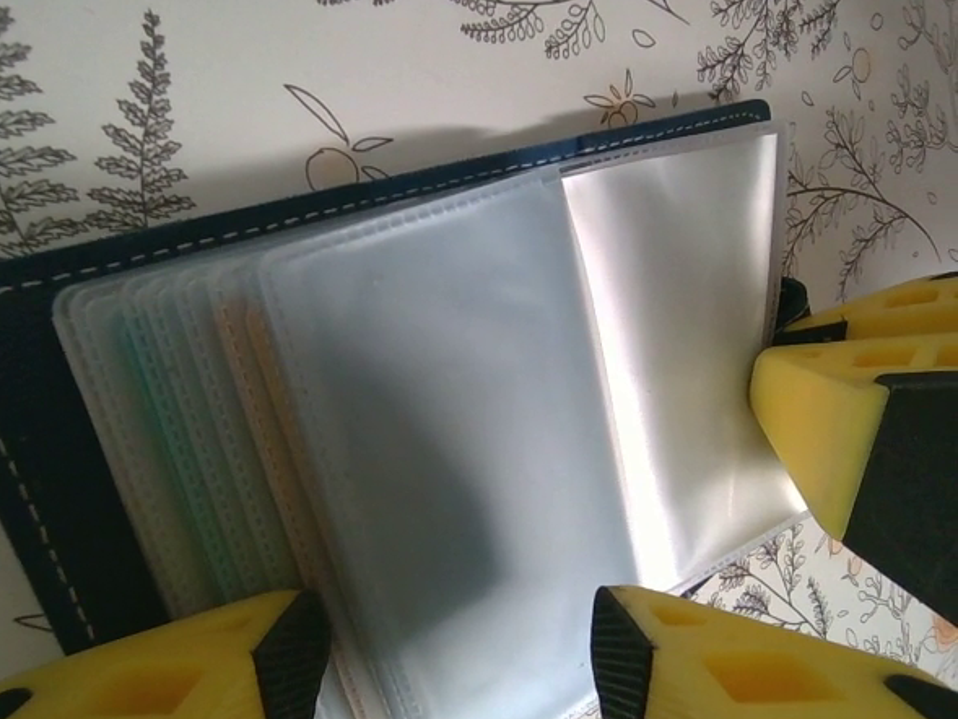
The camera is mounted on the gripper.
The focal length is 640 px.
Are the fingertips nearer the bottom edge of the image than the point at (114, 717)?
no
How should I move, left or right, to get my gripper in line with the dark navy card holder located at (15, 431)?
left
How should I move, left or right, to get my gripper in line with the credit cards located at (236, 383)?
left
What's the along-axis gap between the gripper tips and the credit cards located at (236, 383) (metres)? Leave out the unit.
0.006
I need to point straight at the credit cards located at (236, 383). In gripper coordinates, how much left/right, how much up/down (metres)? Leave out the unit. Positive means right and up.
(-0.029, 0.035)
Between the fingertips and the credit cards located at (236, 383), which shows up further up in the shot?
the credit cards located at (236, 383)
